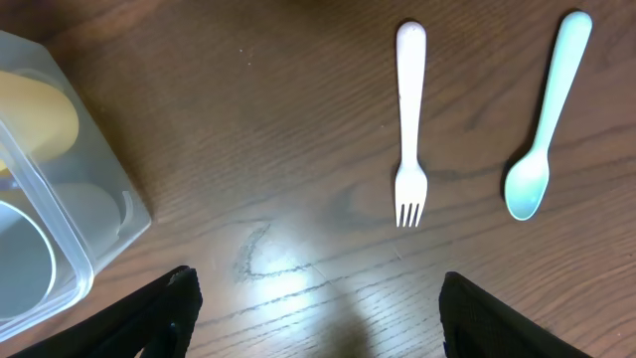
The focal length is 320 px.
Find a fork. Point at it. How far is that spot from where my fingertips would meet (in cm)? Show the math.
Where the fingertips would meet: pixel (314, 296), depth ≈ 9.5 cm
Fork: pixel (409, 118), depth ≈ 25.1 cm
Forward = object depth - fingertip depth = 25.1 - 9.5 = 15.6 cm
Right of the fingertips ≈ 7.4 cm
Down from the fingertips ≈ -8.1 cm
Distance = sqrt(forward^2 + right^2 + down^2) = sqrt(15.6^2 + 7.4^2 + (-8.1)^2) = 19.1 cm
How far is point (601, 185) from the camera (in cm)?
26.4
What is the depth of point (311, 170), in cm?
26.2
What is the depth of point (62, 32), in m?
0.24
